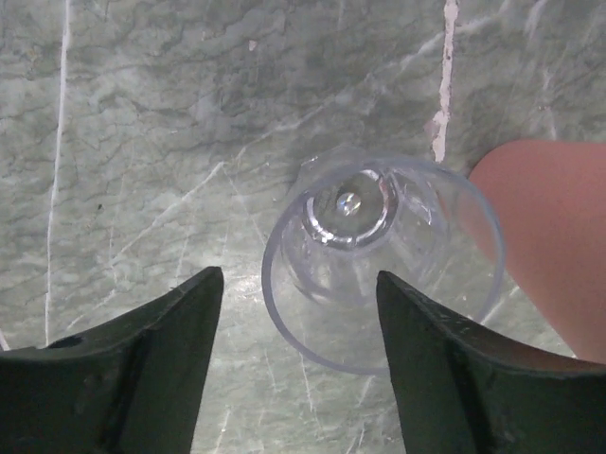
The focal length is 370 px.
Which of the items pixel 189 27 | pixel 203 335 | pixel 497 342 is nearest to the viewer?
pixel 497 342

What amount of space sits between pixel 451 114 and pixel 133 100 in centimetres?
16.4

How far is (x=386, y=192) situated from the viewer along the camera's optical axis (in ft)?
0.681

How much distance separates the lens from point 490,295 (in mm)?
238

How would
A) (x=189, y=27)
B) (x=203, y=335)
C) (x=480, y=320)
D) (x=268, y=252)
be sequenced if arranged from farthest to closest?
1. (x=480, y=320)
2. (x=268, y=252)
3. (x=189, y=27)
4. (x=203, y=335)

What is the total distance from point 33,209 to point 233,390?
0.170 metres

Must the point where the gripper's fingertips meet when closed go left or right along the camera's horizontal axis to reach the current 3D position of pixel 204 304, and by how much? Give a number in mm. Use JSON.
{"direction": "left", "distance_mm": 33}

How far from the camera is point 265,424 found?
10.76 inches

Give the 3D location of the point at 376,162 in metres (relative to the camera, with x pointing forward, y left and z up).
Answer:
(0.201, -0.040, 0.036)

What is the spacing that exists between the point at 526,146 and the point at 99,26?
0.702 feet

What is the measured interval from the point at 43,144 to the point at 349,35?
0.167 m

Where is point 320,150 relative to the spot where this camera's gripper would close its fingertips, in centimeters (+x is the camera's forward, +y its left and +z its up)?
(5.0, -0.9, 6.1)

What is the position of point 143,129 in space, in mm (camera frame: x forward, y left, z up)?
(191, 82, 52)

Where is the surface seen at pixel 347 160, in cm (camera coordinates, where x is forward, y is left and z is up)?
(20.1, -2.4, 3.8)

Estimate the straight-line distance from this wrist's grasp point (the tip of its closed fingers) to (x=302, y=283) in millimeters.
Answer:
81

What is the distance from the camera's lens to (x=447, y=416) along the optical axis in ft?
0.243

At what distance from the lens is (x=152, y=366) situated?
0.083 metres

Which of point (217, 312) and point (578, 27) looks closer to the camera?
point (217, 312)

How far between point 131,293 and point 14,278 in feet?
0.226

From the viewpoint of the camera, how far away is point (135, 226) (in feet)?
0.693

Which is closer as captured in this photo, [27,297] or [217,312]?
[217,312]

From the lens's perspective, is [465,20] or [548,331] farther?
[548,331]

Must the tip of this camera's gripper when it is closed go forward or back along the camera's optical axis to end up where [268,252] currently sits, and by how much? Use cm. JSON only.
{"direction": "forward", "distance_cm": 6.7}

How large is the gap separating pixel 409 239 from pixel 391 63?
0.322 ft

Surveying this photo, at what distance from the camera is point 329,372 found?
0.844ft

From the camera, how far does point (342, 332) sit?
9.62 inches

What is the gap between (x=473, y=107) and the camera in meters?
0.193
